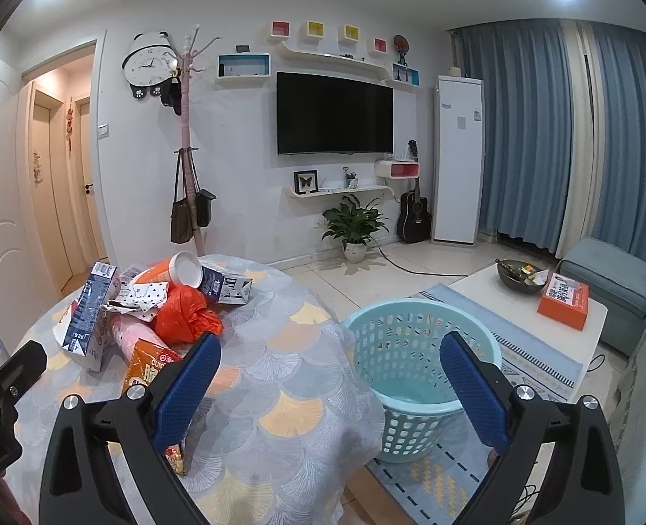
In camera coordinates, pixel (530, 131) has a depth of 1.79 meters.
The estimated depth of pixel (555, 157) from the camera is 1.63 meters.
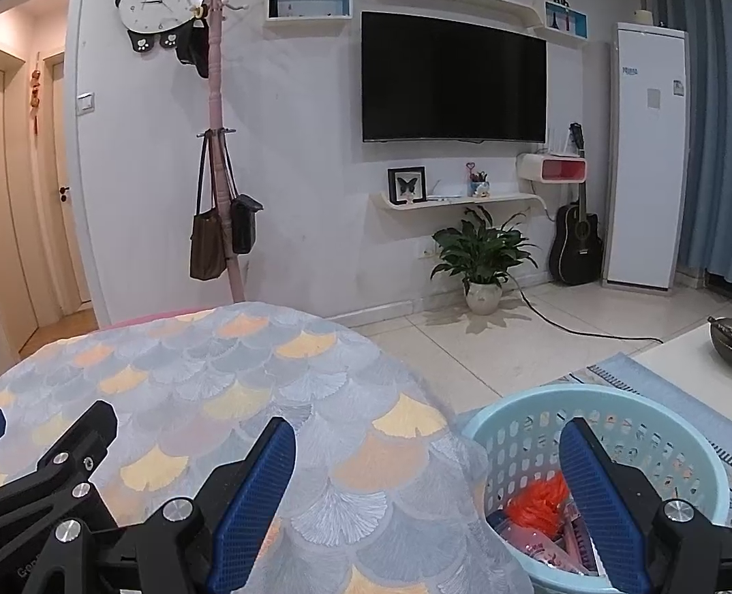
In camera coordinates, pixel (675, 326) has a depth of 1.80 meters.
The estimated depth of pixel (581, 112) from the camera is 2.19 meters.
